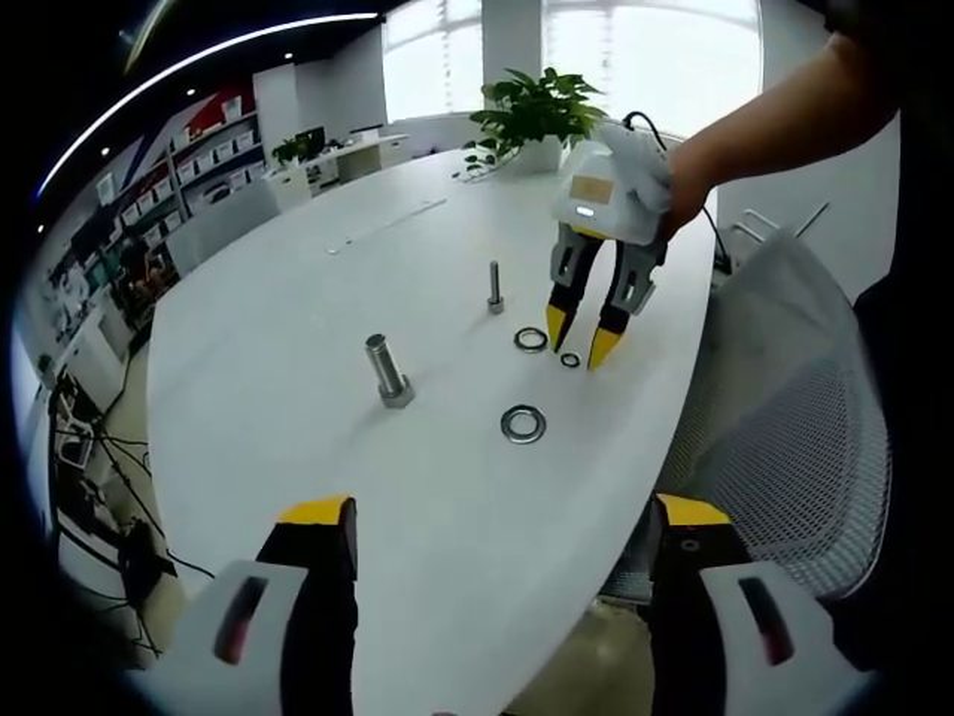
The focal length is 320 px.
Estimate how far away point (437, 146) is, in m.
3.05
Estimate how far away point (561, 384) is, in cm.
28.0
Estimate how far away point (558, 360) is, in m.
0.30
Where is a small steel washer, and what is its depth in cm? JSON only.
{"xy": [522, 439], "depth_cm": 24.3}
